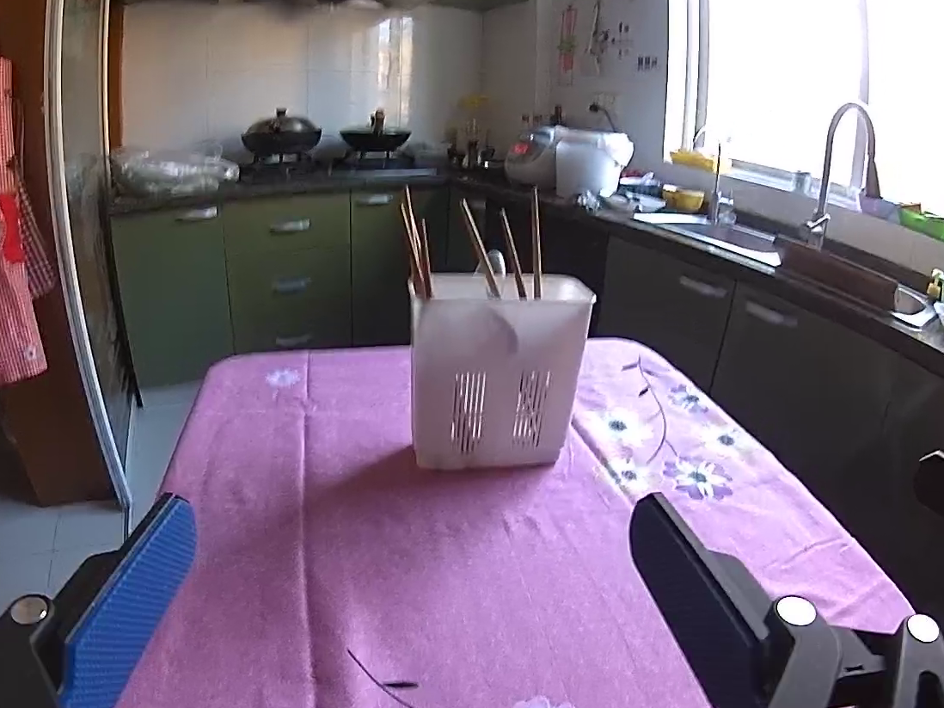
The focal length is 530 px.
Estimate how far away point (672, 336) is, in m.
1.130
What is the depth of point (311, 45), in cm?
206.6
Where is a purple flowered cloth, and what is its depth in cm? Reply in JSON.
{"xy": [461, 589], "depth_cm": 33.3}
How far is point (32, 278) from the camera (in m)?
1.020
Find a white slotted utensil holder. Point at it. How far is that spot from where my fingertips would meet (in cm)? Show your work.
Where the fingertips would meet: at (410, 491), depth ~ 13.1 cm
White slotted utensil holder: at (498, 370), depth ~ 41.5 cm
Ahead = object depth - fingertip depth = 41.5 - 13.1 = 28.4 cm
Right of the fingertips ~ 6.9 cm
Down from the fingertips ~ -2.1 cm
Straight-line distance = sqrt(ahead**2 + right**2 + down**2) = sqrt(28.4**2 + 6.9**2 + (-2.1)**2) = 29.3 cm
